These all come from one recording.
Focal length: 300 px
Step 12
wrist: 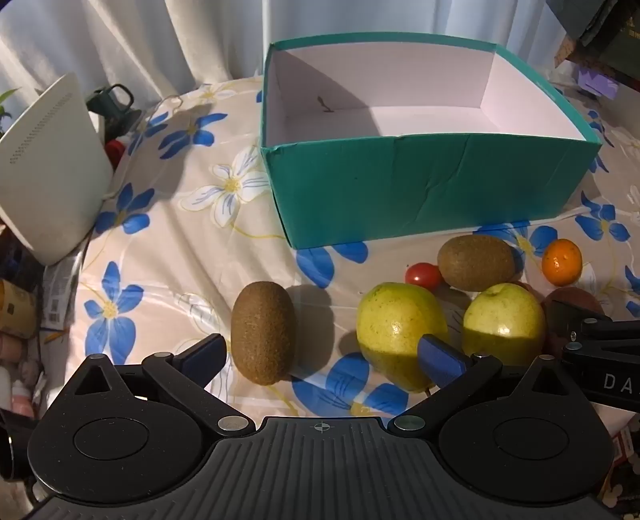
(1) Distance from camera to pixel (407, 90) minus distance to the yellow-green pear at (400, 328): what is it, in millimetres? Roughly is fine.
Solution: 163
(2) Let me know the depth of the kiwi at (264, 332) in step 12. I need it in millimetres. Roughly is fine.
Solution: 183
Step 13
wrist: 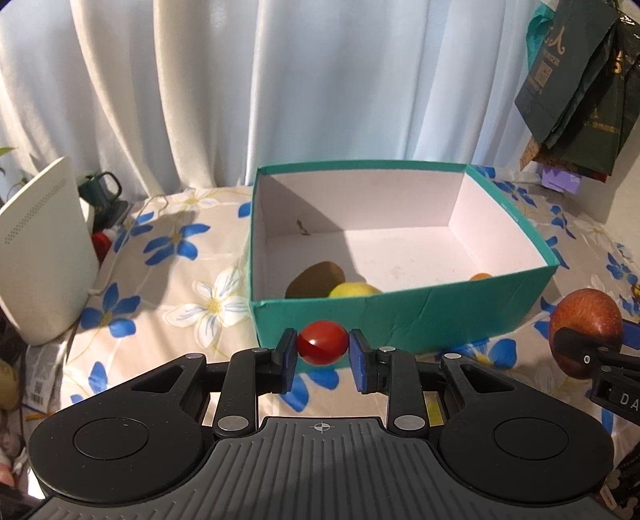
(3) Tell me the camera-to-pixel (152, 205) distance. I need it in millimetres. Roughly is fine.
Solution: 470
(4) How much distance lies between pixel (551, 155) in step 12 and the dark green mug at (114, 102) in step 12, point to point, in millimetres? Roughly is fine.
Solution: 622
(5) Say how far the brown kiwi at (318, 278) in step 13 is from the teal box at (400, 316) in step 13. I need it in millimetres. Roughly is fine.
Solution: 108
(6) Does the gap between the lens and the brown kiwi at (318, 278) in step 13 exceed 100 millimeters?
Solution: Yes
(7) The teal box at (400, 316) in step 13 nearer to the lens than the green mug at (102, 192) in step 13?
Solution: Yes
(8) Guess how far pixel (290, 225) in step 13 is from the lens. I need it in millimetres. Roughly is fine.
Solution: 398
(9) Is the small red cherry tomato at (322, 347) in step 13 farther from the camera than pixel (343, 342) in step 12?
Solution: No
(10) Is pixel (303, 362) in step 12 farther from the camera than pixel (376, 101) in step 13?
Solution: No
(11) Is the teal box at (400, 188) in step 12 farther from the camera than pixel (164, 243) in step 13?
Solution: No
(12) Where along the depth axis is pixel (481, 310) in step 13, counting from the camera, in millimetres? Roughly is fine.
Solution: 238
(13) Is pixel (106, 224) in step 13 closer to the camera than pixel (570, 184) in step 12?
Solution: No
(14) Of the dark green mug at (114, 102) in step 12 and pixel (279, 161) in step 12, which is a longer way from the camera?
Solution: dark green mug at (114, 102) in step 12
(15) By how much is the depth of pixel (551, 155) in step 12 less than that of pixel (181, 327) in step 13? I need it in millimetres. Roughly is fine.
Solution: 130
